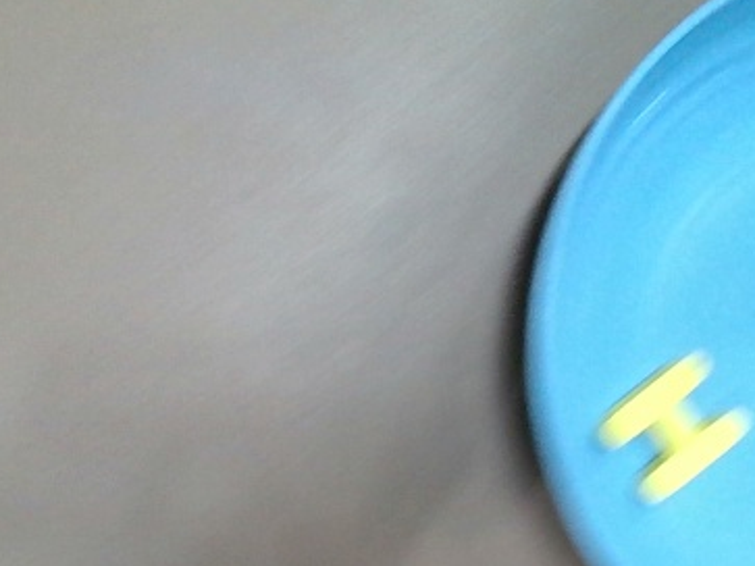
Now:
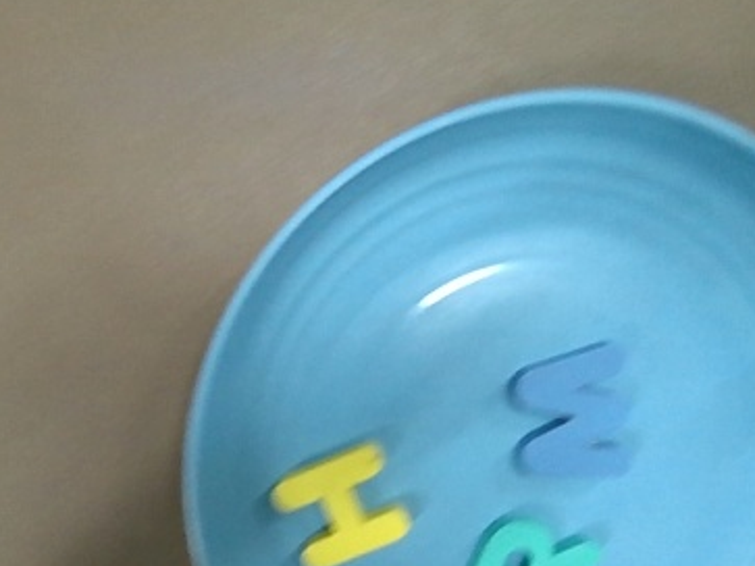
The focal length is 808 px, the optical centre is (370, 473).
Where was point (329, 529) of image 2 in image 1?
[663, 454]
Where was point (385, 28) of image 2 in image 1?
out of view
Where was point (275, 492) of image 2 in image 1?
[603, 429]
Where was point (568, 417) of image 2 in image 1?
out of view
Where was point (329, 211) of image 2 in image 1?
[609, 131]
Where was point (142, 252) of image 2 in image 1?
[420, 237]
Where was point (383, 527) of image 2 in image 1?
[719, 434]
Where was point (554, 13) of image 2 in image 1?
out of view
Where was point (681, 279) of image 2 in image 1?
out of view
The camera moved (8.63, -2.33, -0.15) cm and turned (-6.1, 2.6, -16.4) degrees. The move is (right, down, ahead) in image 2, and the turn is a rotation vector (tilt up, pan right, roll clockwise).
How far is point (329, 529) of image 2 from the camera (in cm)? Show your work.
In image 1: (663, 454)
Lens distortion: small
Corrected for the turn = (663, 454) rotated by (6.1, -2.6, 16.4) degrees = (629, 447)
Disparity in x = 629 - 329 = 300 px
Pixels from centre = 629 - 370 = 259 px
Depth = (focal length * move right - pixels from centre * move ahead) / disparity = (808 * 8.63 - 259 * (-0.15)) / 300 = (6973.04 - (-38.85)) / 300 = 7011.89 / 300 = 23.4 cm
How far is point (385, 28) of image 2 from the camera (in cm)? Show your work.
In image 1: out of view, so can't triangulate
Depth by eye: about 20.6 cm
